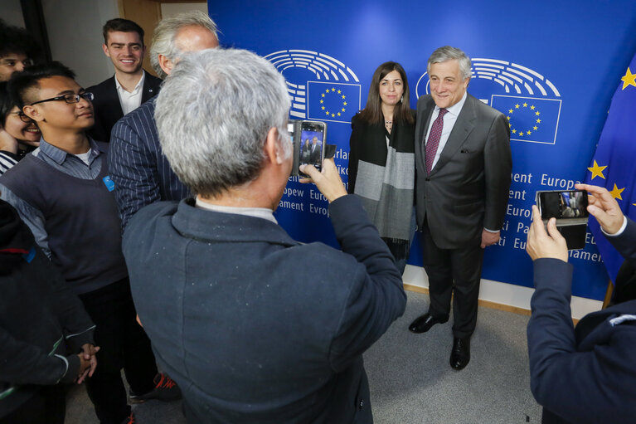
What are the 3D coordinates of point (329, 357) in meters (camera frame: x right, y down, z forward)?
(0.02, 0.26, 0.71)

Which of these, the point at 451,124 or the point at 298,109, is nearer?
the point at 451,124

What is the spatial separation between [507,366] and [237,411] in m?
2.29

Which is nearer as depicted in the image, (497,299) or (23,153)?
(23,153)

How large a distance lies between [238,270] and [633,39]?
2.73 meters

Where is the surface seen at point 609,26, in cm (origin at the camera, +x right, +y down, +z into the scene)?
(171, -109, 230)

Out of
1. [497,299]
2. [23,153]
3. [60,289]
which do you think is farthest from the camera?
[497,299]

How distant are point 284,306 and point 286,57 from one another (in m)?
3.02

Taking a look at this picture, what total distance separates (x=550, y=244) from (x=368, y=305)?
2.27 ft

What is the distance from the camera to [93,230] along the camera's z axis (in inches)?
68.7

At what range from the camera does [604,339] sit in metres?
0.86

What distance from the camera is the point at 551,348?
0.91 meters

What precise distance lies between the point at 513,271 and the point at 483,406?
3.79 ft

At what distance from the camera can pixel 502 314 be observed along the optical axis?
307cm

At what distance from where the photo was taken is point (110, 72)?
14.0ft

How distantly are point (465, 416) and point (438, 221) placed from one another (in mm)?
1115

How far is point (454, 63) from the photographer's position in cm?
228

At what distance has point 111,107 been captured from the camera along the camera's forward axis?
8.89 feet

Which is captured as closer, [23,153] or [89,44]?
[23,153]

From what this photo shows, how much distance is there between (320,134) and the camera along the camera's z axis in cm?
164

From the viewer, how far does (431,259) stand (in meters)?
2.70

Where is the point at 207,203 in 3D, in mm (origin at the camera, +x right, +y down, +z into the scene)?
(-231, -17, 821)

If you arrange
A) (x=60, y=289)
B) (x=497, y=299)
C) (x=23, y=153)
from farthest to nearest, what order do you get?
(x=497, y=299)
(x=23, y=153)
(x=60, y=289)
